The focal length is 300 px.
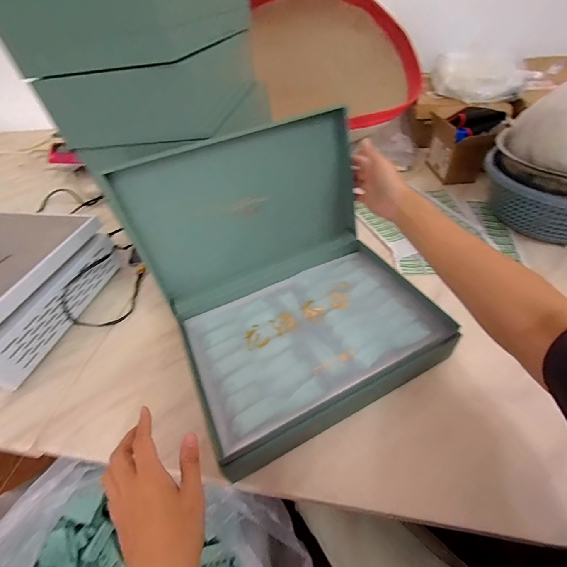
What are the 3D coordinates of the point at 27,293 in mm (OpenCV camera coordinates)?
(-422, 16, 493)

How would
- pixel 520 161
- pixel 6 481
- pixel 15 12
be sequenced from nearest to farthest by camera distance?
pixel 15 12, pixel 520 161, pixel 6 481

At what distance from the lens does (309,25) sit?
3.580 ft

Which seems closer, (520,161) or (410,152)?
(520,161)

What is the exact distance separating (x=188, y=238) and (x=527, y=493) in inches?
21.59

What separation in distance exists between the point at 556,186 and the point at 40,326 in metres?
0.95

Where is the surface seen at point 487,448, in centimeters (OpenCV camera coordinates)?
(26.7, 21.6, 39.1)

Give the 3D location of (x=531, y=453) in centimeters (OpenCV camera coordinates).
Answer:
(31.2, 21.4, 37.6)

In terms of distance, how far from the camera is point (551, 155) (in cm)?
50.0

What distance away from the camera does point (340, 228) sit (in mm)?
548

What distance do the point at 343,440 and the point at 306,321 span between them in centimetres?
17.0

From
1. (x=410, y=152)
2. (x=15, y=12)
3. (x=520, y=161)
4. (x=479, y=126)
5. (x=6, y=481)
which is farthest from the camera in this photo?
(x=6, y=481)

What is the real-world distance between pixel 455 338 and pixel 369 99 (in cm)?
115.3

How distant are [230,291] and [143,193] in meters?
0.20

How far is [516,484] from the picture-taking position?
358 millimetres

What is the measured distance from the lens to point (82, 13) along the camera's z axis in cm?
38.8

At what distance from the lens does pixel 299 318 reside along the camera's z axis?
459 mm

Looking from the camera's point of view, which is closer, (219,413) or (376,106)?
(219,413)

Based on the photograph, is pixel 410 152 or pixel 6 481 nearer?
pixel 410 152

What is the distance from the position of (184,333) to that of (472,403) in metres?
0.44

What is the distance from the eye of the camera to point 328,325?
0.45m

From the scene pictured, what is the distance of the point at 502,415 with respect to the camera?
1.344 ft

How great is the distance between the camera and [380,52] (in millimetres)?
1058
